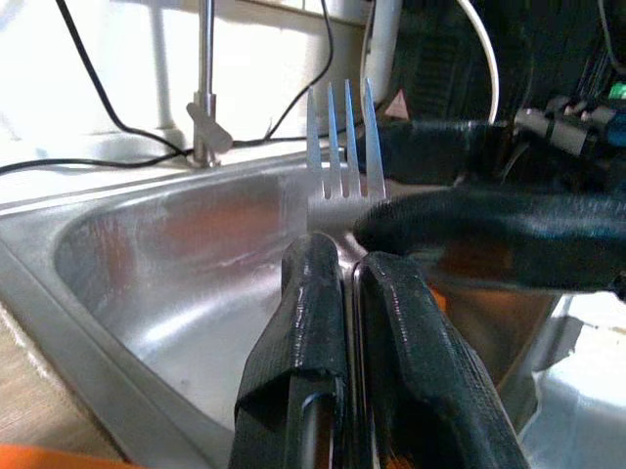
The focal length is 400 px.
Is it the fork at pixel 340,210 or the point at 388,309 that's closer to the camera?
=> The point at 388,309.
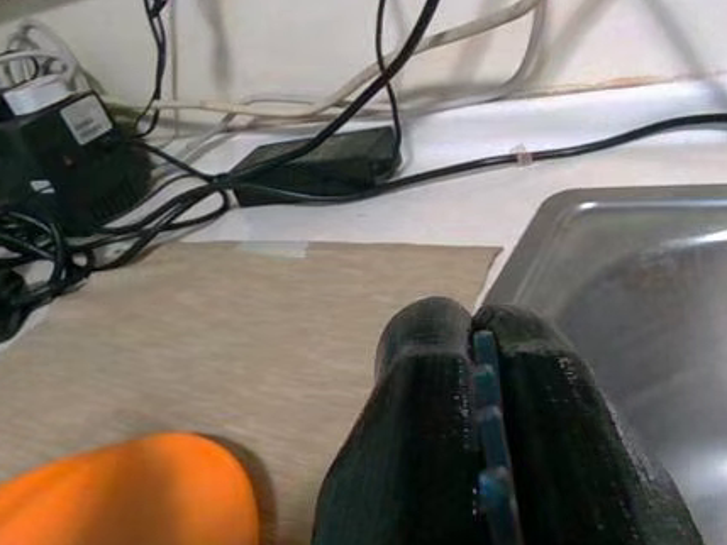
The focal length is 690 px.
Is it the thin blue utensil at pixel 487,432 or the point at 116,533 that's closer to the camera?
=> The thin blue utensil at pixel 487,432.
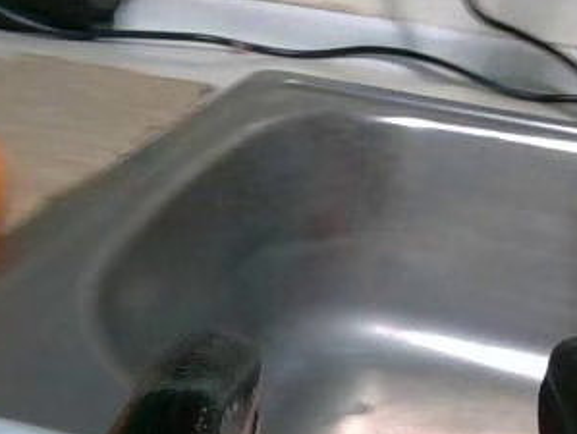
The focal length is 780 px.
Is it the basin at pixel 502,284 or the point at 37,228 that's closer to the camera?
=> The point at 37,228.
